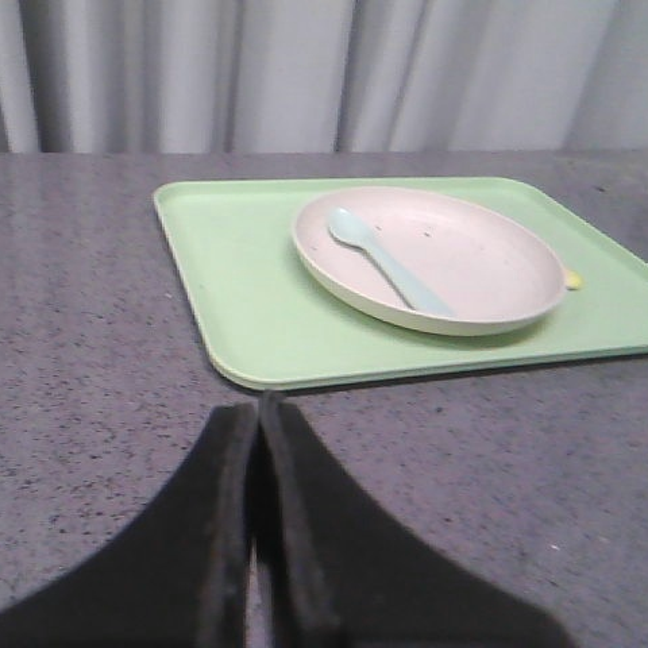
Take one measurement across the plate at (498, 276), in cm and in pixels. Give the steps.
True size ~ 19.2 cm
Opposite edges: (293, 225), (560, 298)
Size in the image = sqrt((560 - 293)**2 + (298 - 225)**2) = 277 px
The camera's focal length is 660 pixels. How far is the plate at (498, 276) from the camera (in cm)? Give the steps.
Depth = focal length * true size / size in the image = 660 * 19.2 / 277 = 45.7 cm
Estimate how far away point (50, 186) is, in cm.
57.3
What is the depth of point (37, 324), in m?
0.410
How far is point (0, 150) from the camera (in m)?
0.636
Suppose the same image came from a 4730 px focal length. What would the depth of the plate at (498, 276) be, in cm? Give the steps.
Depth = focal length * true size / size in the image = 4730 * 19.2 / 277 = 327.9 cm
